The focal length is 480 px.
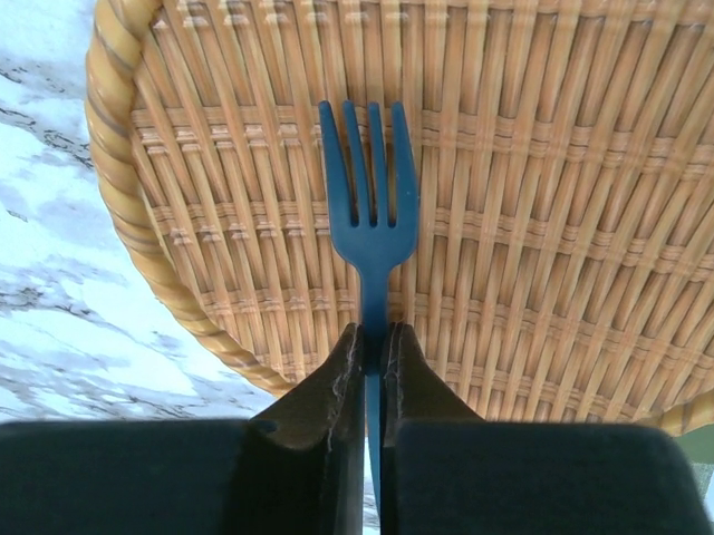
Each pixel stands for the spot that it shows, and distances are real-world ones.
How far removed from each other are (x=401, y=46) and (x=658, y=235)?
0.072 m

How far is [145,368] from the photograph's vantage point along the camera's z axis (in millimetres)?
227

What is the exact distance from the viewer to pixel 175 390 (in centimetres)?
23.5

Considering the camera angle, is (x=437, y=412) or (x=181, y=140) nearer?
(x=437, y=412)

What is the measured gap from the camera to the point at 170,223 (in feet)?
0.428

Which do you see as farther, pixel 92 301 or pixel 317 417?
pixel 92 301

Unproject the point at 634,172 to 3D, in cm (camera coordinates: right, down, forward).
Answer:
(6.0, -2.1, 9.8)

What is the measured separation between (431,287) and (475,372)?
0.122 feet

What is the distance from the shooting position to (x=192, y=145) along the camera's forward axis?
0.375 ft

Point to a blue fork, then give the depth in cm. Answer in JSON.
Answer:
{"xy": [370, 219], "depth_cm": 12.0}

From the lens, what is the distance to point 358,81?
0.100 m

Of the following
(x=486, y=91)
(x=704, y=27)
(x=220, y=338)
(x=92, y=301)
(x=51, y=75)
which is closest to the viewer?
(x=704, y=27)

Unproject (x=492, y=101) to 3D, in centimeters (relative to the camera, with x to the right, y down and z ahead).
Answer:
(2.8, -3.4, 9.7)

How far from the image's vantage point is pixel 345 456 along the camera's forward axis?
0.202 feet

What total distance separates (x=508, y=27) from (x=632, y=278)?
70mm

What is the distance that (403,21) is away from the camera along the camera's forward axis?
89 mm

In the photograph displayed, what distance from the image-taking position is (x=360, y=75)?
99 millimetres

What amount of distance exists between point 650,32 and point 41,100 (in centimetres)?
14.8
